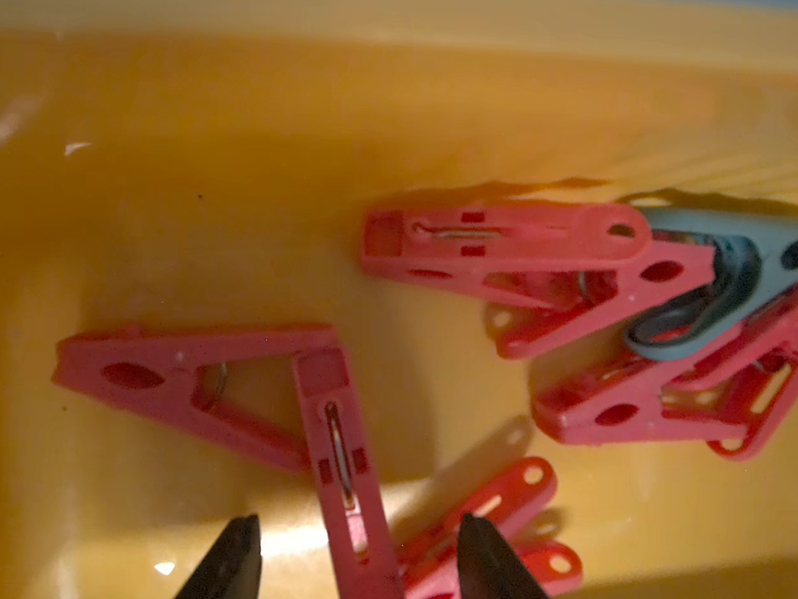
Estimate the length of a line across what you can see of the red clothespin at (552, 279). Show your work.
Real size ≈ 6.8 cm
Edge pixels: (427, 285), (713, 272)
Apparent size = √((713 - 427)² + (285 - 272)²) = 286 px
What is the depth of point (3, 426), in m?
0.091
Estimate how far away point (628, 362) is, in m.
0.112
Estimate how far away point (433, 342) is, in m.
0.107
